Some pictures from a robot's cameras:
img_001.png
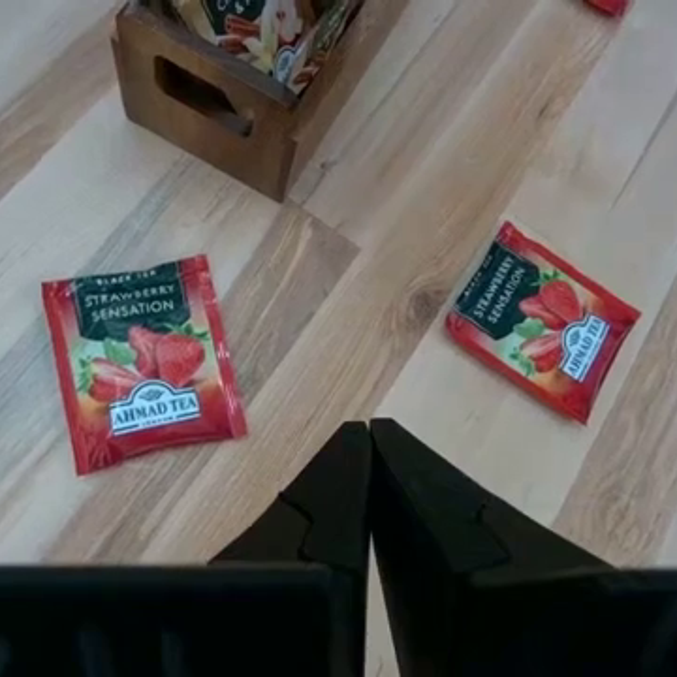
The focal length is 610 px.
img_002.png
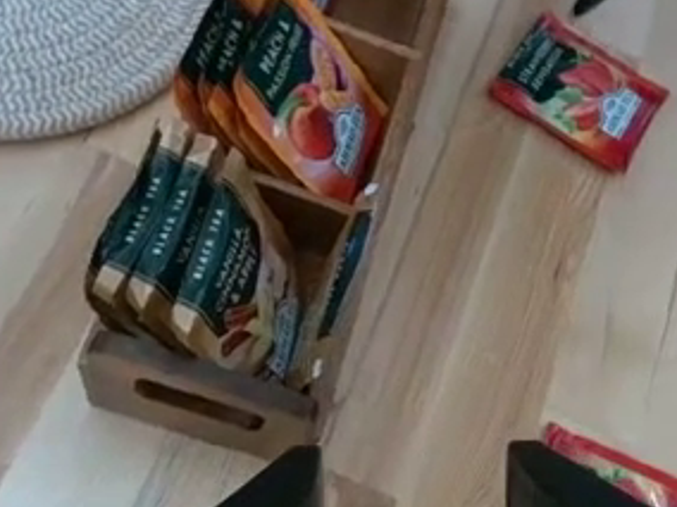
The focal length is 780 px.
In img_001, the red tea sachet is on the left.
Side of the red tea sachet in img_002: right.
